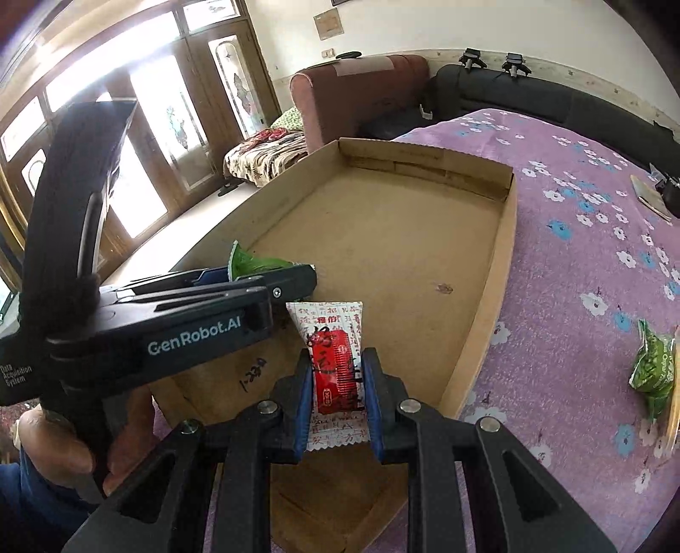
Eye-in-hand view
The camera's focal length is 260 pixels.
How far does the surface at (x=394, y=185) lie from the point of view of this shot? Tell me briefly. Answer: It's about 24.7 centimeters away.
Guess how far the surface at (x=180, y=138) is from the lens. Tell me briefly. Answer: Around 207.5 centimeters.
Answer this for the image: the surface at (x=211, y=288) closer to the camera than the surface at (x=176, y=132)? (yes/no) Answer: Yes
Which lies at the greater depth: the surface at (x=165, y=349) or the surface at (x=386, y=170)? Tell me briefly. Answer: The more distant is the surface at (x=386, y=170).
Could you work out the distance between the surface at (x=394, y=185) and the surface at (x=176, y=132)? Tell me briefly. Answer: Approximately 293.3 centimeters.
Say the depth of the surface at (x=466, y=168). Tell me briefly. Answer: Estimated at 20.7 centimeters.
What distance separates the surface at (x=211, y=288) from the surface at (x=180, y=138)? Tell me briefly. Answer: Best guess: 302.6 centimeters.
